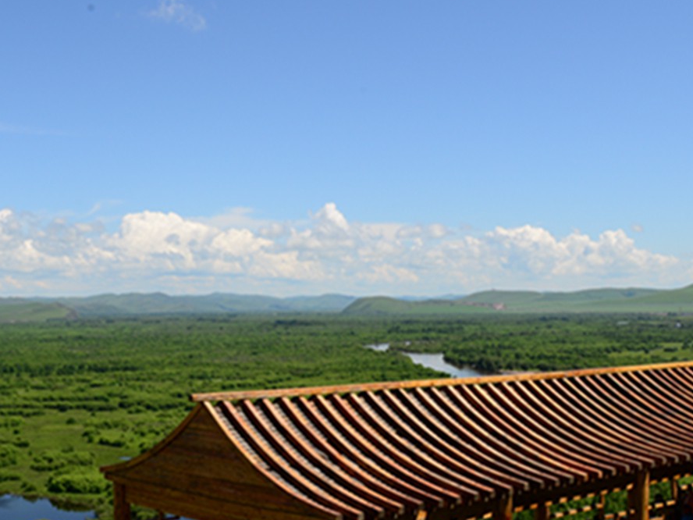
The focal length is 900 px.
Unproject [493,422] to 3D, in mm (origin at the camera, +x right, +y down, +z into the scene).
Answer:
(2005, 2298, 12952)

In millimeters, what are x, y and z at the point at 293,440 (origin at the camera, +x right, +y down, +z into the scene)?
(-650, 2165, 10644)

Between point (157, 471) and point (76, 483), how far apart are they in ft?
163

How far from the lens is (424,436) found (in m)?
11.9

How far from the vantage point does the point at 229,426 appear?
1026 cm

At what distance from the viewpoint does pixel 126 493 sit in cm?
1136

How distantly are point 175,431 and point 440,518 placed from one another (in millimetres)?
3361

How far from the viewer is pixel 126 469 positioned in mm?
11347

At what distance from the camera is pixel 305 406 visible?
11378 millimetres

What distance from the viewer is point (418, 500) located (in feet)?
32.5

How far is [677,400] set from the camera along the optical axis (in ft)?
53.5

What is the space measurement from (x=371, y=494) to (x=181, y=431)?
2574 millimetres

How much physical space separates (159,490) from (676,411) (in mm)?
9121

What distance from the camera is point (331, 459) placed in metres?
10.5

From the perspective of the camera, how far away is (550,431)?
13.4 m

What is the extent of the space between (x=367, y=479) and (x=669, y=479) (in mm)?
6719

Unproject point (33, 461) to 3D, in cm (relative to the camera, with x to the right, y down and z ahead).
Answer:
(-2359, 1525, 6456)
